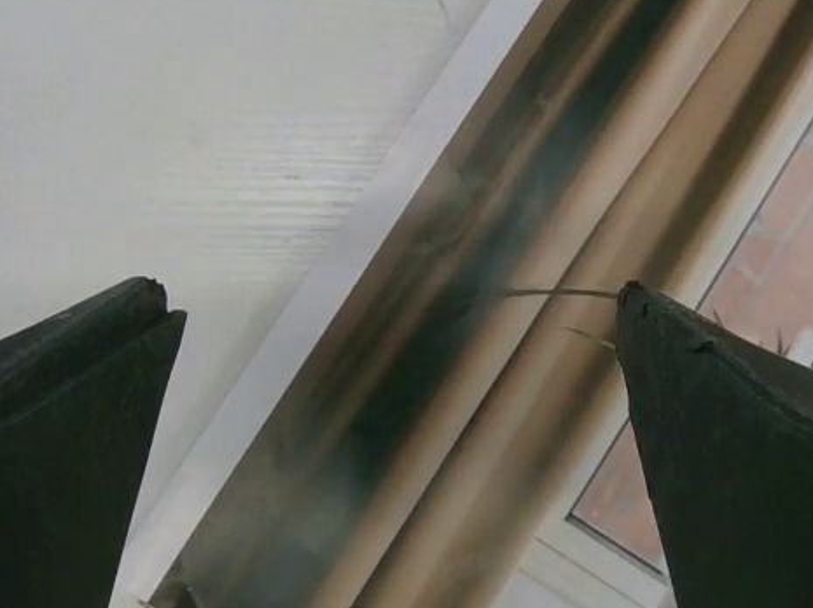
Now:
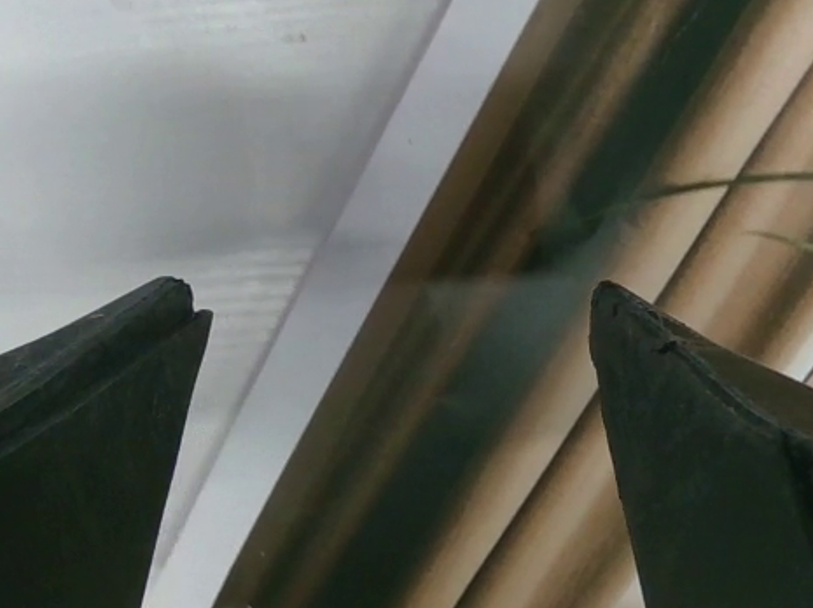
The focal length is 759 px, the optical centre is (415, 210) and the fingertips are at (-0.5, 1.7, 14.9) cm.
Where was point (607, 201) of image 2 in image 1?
[473, 294]
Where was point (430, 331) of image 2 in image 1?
[336, 391]
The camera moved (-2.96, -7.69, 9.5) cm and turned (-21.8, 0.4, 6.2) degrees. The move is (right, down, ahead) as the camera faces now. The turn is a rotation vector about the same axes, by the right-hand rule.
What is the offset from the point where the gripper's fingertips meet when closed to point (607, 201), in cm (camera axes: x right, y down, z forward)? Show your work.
Same point in image 1: (473, 294)
Lens distortion: small
With the camera's turn undone = (473, 294) rotated by (21.8, -0.4, -6.2) degrees = (462, -7)
Parallax in y = -7 − 201 = -208 px
Pixels from centre = -7 − 210 = -217 px
Depth = (focal length × move down − pixels from centre × move ahead) ÷ parallax = (759 × (-7.69) − (-217) × 9.5) ÷ (-208) = (-5836.71 − (-2061.5)) ÷ (-208) = -3775.21 ÷ (-208) = 18.2 cm
Right of the camera = (x − centre x) × depth ÷ focal length = (607 − 415) × 18.2 ÷ 759 = 4.6 cm
Down from the camera = (y − centre y) × depth ÷ focal length = (201 − 210) × 18.2 ÷ 759 = -0.2 cm
Offset = (right, down, depth) − fingertips = (4.6, -0.2, 18.2) − (-0.5, 1.7, 14.9) = (5.1, -1.9, 3.3) cm
Between the fingers? no
